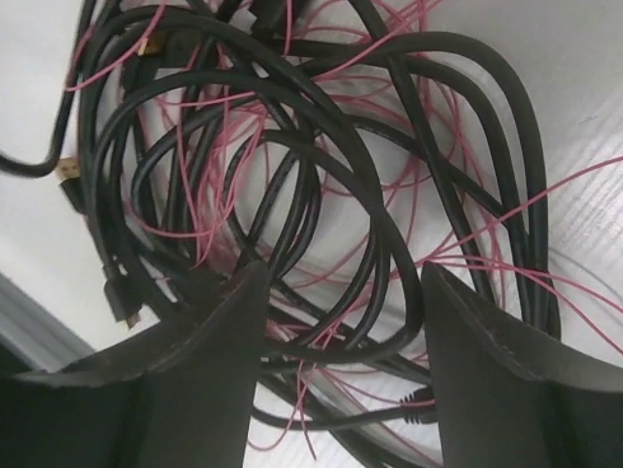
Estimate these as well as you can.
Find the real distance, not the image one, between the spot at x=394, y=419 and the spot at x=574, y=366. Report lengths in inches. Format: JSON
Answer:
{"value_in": 6.3}
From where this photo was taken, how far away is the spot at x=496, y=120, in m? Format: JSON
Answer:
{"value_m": 0.177}
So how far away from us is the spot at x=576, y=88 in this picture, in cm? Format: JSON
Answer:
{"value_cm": 17.3}
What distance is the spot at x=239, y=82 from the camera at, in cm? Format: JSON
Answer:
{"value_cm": 18.6}
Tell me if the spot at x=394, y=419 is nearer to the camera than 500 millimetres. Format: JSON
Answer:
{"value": true}
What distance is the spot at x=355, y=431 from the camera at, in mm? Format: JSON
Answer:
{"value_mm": 248}
